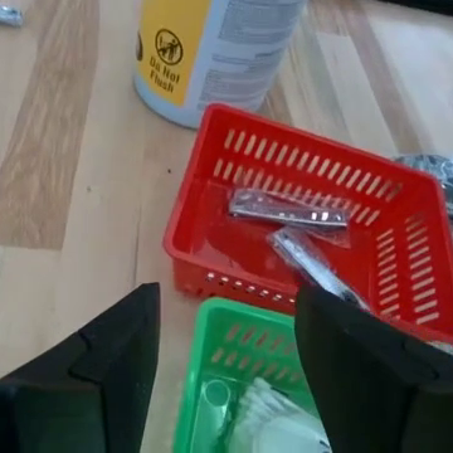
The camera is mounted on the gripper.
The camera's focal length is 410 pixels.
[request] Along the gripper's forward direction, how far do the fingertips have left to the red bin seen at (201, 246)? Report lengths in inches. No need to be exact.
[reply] About 5 inches.
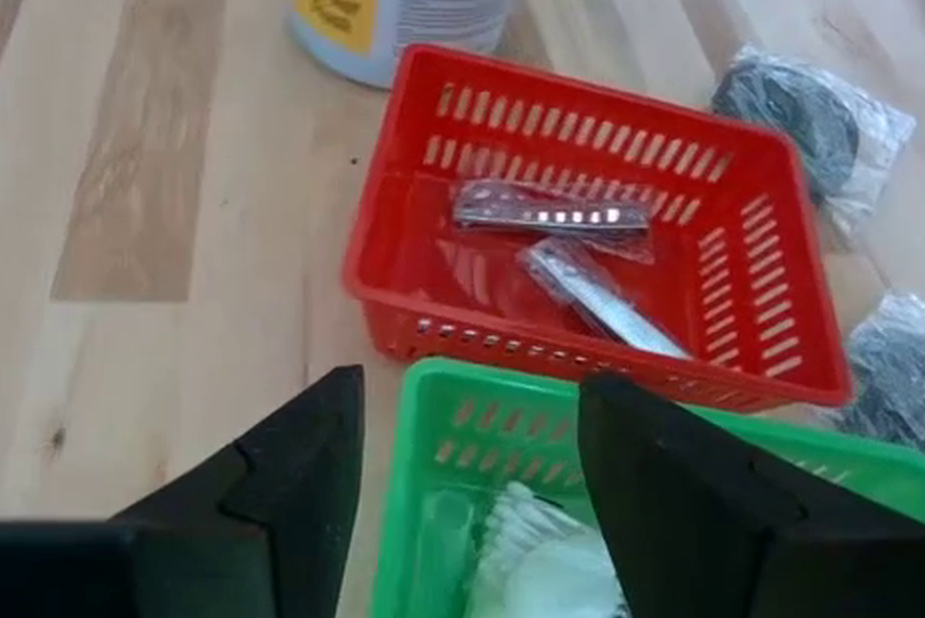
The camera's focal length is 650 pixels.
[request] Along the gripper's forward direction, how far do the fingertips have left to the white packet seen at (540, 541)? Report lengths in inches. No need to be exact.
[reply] About 2 inches.
